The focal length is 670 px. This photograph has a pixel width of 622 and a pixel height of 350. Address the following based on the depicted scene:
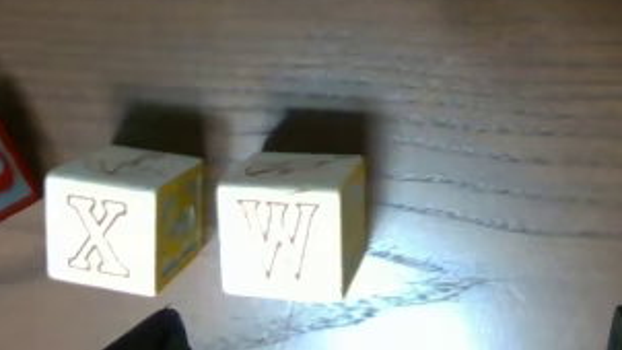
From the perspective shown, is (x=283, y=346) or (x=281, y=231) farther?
(x=283, y=346)

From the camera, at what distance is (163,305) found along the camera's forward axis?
215 millimetres

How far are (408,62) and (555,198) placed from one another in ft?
0.174

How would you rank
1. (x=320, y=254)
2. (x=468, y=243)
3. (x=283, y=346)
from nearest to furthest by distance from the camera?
1. (x=320, y=254)
2. (x=468, y=243)
3. (x=283, y=346)

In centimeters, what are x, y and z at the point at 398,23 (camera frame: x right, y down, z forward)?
(2.3, -4.0, 17.1)

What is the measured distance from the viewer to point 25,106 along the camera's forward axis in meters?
0.207

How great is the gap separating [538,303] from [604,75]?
0.065 meters

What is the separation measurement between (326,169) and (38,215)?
0.326 feet

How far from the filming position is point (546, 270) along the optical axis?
179 millimetres

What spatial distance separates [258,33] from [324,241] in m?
0.060

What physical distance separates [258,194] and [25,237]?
0.319ft

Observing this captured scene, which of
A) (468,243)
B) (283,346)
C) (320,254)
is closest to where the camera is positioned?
(320,254)

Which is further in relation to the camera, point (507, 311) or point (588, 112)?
point (507, 311)

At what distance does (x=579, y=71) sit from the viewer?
6.37 inches

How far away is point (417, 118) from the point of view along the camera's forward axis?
177 mm

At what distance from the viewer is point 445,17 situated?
167 millimetres

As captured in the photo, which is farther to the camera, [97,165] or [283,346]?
[283,346]

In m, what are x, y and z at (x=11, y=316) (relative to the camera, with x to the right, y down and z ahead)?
(-0.096, 0.045, 0.231)

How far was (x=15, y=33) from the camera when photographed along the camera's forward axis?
0.660ft

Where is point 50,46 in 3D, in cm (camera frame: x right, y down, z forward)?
(-7.4, -3.7, 19.9)

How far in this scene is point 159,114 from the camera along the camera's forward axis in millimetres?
196

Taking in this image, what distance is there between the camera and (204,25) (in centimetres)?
18.5

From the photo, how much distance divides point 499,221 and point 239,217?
0.069 metres
